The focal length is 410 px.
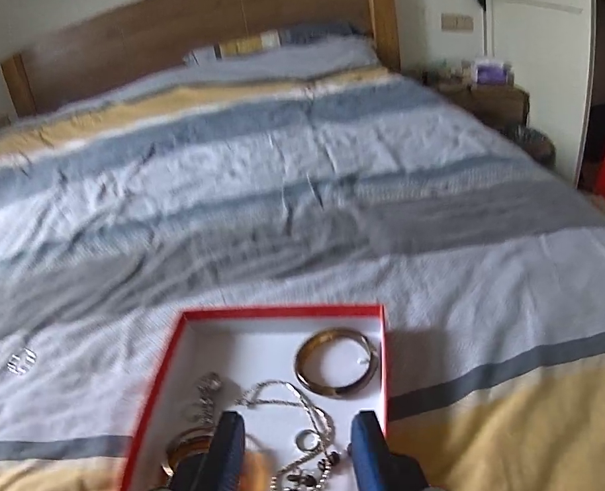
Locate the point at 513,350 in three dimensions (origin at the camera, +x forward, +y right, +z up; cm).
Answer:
(33.2, 19.7, -9.0)

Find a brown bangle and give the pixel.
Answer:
(337, 364)

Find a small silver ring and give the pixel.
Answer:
(308, 438)

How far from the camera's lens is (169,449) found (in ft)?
0.99

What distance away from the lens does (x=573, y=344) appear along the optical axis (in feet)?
1.06

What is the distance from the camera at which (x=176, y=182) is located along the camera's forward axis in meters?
0.79

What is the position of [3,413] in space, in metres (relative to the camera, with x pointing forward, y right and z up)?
(0.351, -0.353, -0.179)

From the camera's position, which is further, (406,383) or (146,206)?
(146,206)

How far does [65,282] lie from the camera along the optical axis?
0.55 m

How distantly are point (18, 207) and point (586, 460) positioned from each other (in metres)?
1.22

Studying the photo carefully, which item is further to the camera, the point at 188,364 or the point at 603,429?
the point at 188,364

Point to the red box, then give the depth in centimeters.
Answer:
[374,309], 36.7 centimeters

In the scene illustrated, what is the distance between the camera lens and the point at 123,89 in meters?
1.44

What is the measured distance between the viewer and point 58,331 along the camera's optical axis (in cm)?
45.8

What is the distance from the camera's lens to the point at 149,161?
938mm

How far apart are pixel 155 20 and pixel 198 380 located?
171.7 cm

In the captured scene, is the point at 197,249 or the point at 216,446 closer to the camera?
the point at 216,446

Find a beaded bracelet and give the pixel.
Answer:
[311,483]

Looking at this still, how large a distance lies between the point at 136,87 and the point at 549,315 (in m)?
1.56

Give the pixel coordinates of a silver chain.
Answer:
(288, 397)

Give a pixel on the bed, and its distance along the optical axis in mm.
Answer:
[238, 188], 710 mm

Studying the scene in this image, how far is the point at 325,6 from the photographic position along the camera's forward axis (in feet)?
5.15

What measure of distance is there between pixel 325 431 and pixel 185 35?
176.0 centimetres
